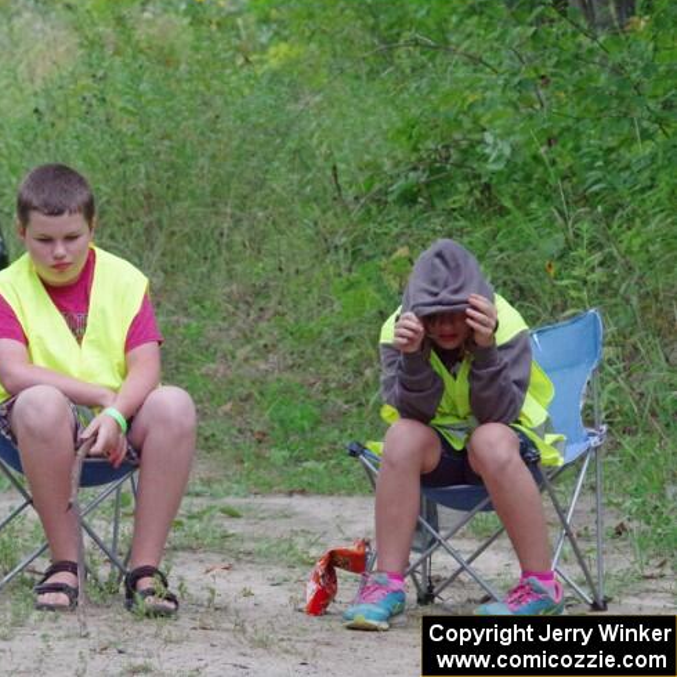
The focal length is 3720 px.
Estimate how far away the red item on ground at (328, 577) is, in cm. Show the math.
Edges: (369, 542), (303, 608)
Real span: about 23.6 cm
Apparent span = sqrt((369 - 303)^2 + (608 - 542)^2) = 93 px
Distance = focal length * real span / apparent span = 3720 * 23.6 / 93 = 944.0 cm
